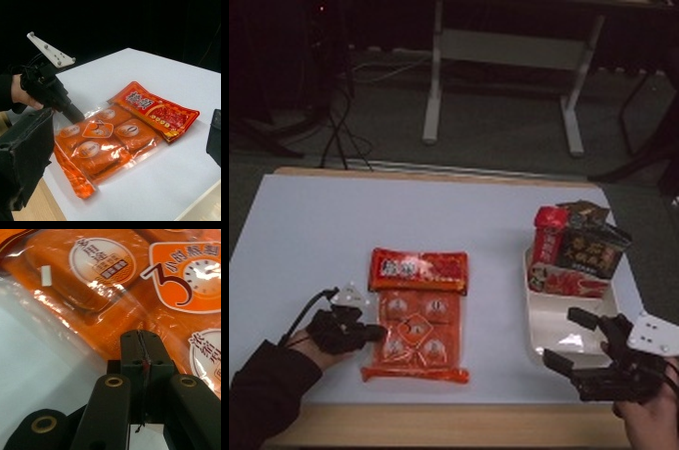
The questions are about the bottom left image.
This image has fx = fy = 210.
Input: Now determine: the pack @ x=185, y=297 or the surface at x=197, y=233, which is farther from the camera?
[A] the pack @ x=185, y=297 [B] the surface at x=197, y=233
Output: B
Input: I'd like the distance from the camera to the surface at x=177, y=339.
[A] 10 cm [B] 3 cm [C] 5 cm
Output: A
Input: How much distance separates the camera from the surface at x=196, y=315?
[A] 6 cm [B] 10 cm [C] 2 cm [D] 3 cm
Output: B
